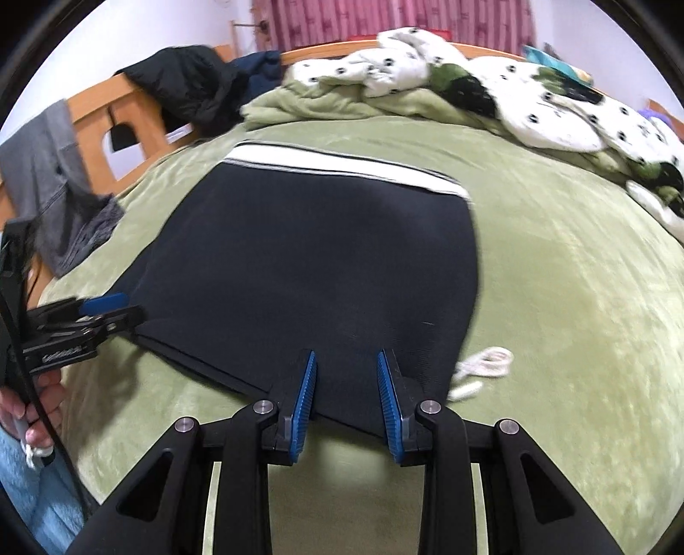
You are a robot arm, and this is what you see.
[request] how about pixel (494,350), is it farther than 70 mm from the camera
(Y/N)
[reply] Y
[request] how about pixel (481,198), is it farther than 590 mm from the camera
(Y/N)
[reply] N
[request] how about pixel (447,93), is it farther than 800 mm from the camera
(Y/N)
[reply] N
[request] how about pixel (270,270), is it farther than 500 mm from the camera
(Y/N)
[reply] N
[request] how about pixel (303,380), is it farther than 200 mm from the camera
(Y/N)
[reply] N
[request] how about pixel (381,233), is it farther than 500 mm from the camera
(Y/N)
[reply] N
